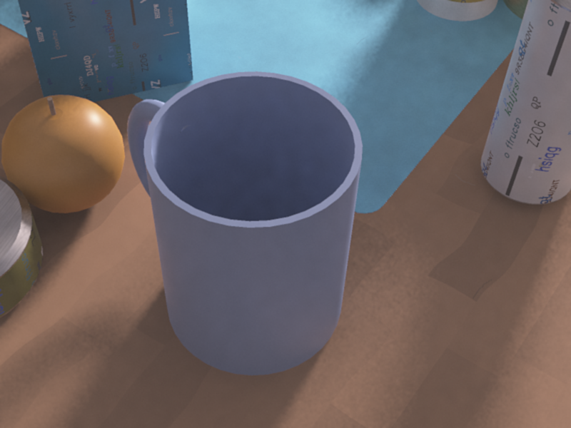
[request] Give me the depth of the mug at (250, 174). No need to be exact.
[reply] It's about 0.41 m away.
[request] Need to know if the spot at (231, 61) is further from the camera than the spot at (338, 264).
[reply] Yes.
[request] How far are the spot at (332, 197) and the spot at (231, 61) from each other? No need to be exact.
[reply] About 0.25 m apart.
